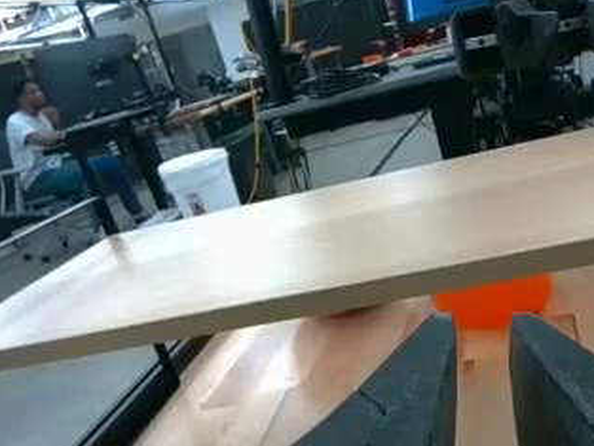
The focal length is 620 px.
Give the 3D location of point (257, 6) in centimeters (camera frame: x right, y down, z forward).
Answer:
(-7.0, -41.6, 122.7)

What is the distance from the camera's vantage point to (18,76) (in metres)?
4.81

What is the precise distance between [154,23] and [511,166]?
438.1 cm

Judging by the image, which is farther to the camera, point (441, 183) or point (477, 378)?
point (477, 378)

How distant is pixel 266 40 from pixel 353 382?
0.93 metres

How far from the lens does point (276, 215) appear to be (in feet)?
1.40

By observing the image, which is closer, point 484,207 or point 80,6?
point 484,207

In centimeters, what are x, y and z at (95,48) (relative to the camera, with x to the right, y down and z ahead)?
(-131.4, -117.5, 450.8)

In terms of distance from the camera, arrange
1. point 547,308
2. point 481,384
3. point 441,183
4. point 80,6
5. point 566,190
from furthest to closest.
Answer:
1. point 80,6
2. point 547,308
3. point 481,384
4. point 441,183
5. point 566,190

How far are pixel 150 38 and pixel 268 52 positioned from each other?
136.78 inches

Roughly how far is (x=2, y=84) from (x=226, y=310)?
5.08 metres

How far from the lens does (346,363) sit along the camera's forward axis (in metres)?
0.50

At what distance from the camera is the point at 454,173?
1.254 feet

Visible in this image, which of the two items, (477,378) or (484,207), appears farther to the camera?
(477,378)

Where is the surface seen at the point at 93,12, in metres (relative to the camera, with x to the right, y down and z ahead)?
(-1.306, -1.396, 4.440)

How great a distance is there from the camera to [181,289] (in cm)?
33.3

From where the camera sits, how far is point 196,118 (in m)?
4.54

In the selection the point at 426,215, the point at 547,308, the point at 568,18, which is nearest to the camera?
the point at 426,215

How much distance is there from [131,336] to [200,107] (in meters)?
4.33

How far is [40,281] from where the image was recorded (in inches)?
17.73

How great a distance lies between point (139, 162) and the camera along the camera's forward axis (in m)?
4.99

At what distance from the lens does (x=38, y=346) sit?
32.8 centimetres

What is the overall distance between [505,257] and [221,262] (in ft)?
0.57
